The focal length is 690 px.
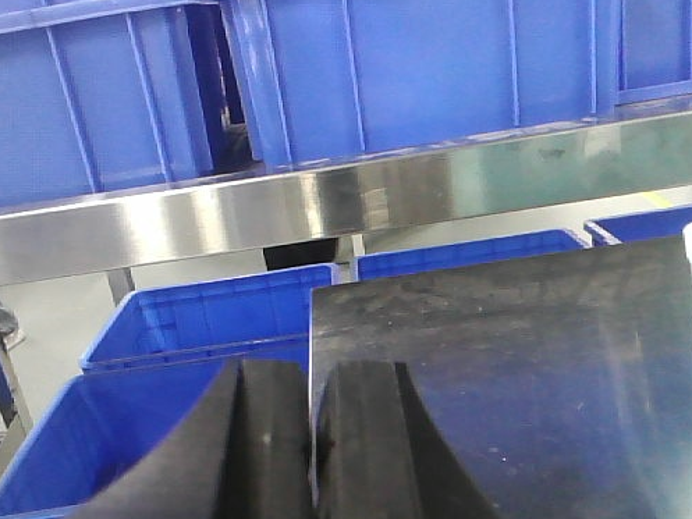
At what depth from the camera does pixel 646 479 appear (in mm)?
334

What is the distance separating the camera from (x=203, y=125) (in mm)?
609

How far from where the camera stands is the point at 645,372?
417 millimetres

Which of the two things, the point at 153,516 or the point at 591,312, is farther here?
the point at 591,312

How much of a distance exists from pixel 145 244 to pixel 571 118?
0.380 metres

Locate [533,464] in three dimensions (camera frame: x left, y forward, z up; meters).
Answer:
(-0.093, 0.353, -0.102)

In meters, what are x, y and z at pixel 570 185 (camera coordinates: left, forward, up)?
(-0.177, 0.563, 0.059)

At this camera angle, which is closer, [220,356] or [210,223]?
[210,223]

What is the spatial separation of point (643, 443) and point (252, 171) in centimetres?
36.6

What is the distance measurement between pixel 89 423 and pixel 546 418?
835mm

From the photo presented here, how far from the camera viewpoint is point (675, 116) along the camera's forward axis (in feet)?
1.799

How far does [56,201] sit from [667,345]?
48.5 cm

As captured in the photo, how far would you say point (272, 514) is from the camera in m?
0.084

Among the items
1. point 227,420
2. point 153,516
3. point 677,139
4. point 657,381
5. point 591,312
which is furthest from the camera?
point 677,139

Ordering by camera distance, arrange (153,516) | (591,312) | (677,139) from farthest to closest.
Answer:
1. (677,139)
2. (591,312)
3. (153,516)

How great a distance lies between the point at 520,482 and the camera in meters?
0.342

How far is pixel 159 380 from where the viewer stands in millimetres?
1056

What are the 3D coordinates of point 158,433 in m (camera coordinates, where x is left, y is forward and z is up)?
(0.297, 1.078, -0.276)

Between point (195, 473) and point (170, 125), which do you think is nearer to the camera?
point (195, 473)

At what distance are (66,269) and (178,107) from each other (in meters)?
0.170

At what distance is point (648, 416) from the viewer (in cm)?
37.8

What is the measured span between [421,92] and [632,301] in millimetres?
240

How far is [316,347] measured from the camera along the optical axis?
0.495 metres
